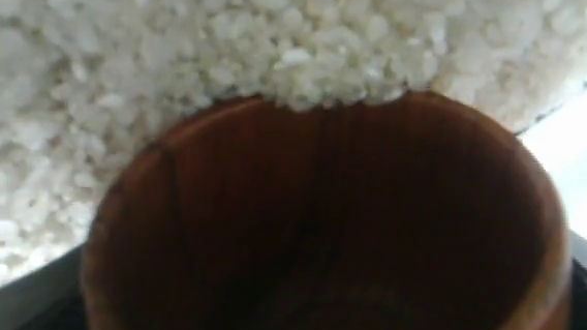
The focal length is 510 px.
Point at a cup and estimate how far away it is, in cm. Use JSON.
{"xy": [331, 242], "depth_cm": 11.1}
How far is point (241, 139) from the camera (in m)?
0.095
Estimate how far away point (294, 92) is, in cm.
9.4
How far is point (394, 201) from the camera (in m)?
0.106
